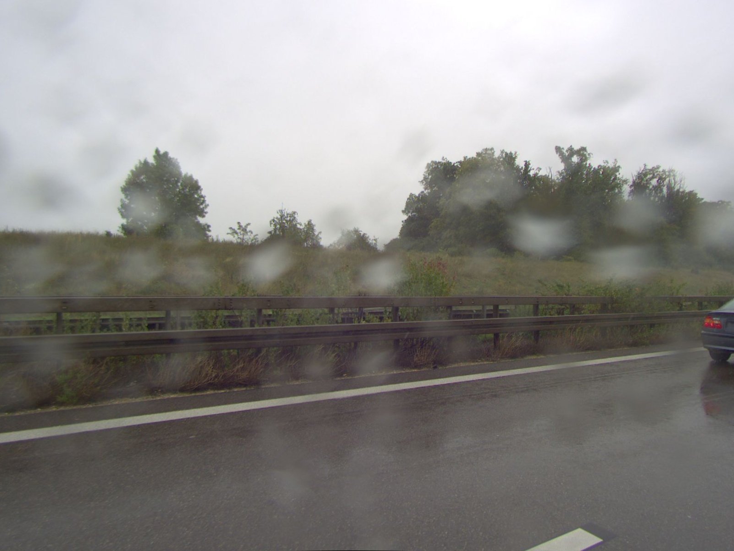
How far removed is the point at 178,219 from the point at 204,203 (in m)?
5.33

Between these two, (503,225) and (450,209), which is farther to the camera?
(450,209)

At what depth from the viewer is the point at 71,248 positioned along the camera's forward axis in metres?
30.3

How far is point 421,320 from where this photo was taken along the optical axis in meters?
8.37

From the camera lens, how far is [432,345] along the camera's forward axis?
9.16 m

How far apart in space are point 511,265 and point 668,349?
1687 inches

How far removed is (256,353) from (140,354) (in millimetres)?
1749

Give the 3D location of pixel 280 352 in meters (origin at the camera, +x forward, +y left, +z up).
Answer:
(8.25, 1.60, -1.36)

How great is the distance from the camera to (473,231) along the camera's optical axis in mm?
74796

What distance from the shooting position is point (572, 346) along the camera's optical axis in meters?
10.4

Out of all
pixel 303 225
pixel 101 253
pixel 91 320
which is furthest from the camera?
pixel 303 225

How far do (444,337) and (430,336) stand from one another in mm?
293

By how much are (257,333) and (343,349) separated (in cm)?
222

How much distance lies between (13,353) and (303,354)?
12.9ft

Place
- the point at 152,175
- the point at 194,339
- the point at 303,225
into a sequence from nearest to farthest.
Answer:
the point at 194,339, the point at 303,225, the point at 152,175

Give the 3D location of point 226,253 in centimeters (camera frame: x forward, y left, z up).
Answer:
(3574, 1119, 167)

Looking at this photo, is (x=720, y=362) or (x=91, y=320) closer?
(x=91, y=320)

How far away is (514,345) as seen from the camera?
9.26 metres

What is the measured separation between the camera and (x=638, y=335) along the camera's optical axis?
1174 centimetres

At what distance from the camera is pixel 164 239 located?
35.1 m

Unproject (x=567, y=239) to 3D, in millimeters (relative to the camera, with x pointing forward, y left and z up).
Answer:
(74687, -32709, 5635)

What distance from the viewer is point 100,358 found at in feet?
21.5

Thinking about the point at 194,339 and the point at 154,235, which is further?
the point at 154,235
